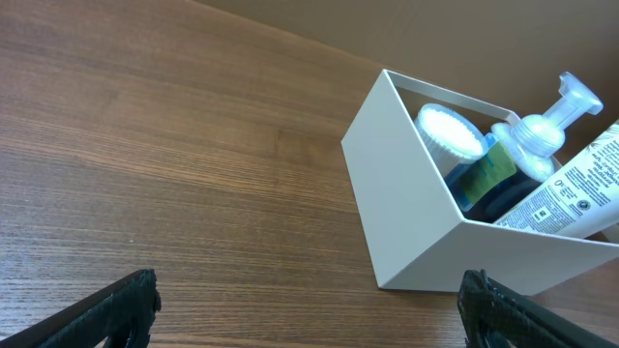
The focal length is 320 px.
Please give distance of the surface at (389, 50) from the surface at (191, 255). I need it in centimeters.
52.7 cm
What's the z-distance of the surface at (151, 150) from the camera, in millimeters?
270 mm
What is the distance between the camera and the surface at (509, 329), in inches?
2.8 in
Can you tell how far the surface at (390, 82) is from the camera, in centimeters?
29.5 cm
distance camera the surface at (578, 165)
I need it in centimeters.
25.2 cm
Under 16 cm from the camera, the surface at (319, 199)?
No
